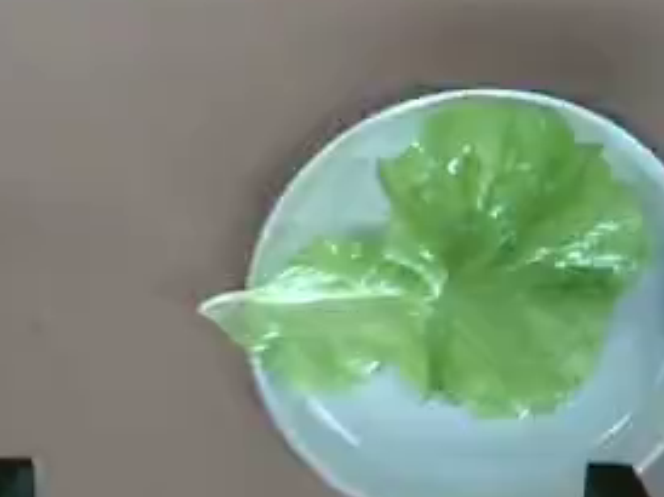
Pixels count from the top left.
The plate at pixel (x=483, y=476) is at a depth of 0.402m.
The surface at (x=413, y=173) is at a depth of 0.362m.
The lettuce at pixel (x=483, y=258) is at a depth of 0.369m.
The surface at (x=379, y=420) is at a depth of 0.400m.
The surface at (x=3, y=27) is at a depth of 0.368m.
